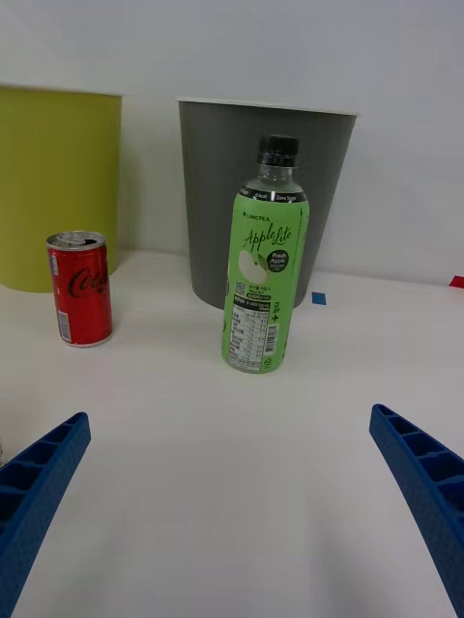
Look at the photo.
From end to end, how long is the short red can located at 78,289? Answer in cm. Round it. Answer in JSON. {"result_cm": 11}
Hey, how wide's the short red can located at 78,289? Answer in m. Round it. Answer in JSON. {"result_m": 0.05}
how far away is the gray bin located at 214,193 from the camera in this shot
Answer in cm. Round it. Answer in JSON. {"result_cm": 40}
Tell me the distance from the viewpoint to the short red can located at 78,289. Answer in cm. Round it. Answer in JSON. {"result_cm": 35}
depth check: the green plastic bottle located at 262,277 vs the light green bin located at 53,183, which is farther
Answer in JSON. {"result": "light green bin"}
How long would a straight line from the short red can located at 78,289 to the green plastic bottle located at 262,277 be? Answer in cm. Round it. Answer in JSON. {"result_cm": 17}
